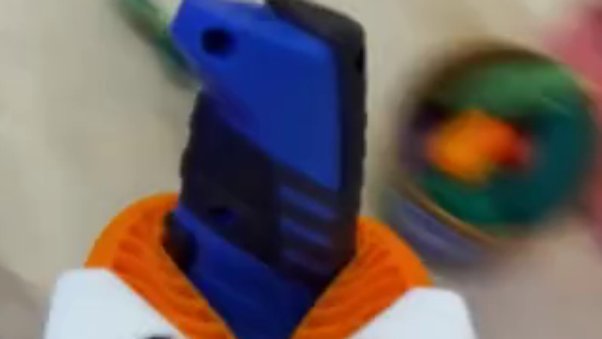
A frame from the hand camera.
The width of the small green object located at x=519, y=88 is 39 millimetres.
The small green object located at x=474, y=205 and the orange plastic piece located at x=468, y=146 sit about 38 millimetres from each other.
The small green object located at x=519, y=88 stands 112 millimetres high.
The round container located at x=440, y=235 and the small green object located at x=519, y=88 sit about 109 millimetres from each other.
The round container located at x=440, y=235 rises 103 millimetres from the tabletop.
